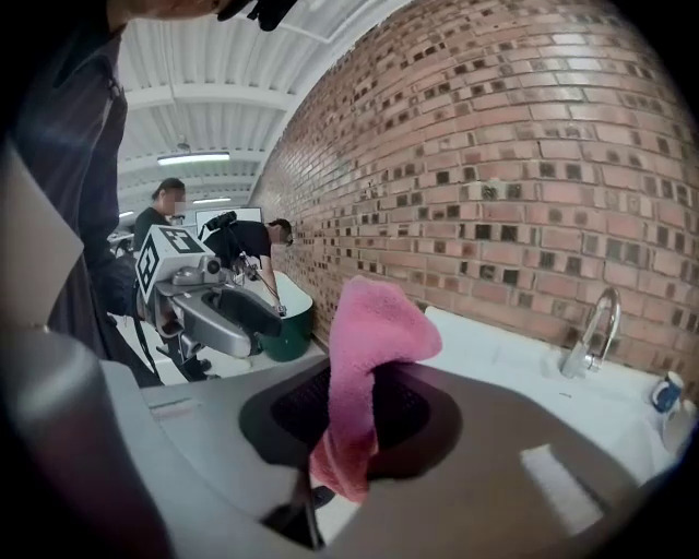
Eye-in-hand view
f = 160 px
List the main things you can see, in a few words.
Pink cloth, faucet, brick wall, people, green bin, ceiling lights
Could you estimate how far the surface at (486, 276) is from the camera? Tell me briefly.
About 0.427 m from the camera.
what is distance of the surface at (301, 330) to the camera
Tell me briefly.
Somewhere near 1.366 m.
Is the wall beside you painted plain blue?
No, the wall is made of bricks in reddish and dark tones.
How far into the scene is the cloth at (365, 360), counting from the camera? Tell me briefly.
About 0.078 m from the camera.
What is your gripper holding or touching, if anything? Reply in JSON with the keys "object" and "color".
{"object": "cloth", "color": "pink"}
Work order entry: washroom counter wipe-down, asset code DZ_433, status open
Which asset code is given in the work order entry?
The asset code in the work order entry is DZ_433.
